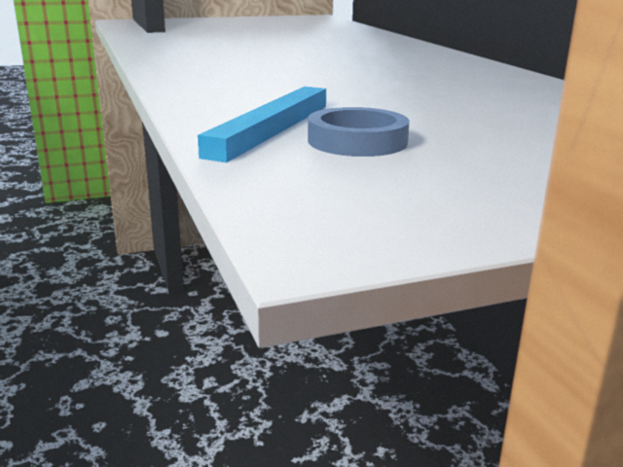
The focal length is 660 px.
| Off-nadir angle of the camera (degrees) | 66 |
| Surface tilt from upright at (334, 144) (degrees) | 0 |
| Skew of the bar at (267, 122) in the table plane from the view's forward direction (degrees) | 22 |
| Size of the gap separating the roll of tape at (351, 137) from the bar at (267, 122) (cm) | 3.5 |
